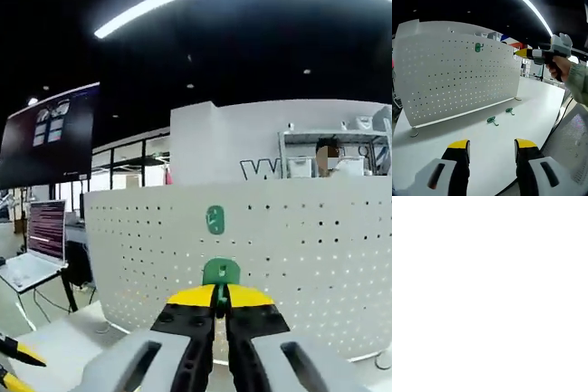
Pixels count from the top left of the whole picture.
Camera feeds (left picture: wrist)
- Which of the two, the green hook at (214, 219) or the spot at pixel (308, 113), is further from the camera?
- the spot at pixel (308, 113)
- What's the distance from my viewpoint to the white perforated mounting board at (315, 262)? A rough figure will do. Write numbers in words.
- two hundred twenty-five millimetres
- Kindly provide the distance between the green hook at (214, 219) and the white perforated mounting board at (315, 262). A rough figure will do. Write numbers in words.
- one hundred sixty-five millimetres
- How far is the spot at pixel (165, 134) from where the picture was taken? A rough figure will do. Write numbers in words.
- three thousand eight hundred thirty-eight millimetres
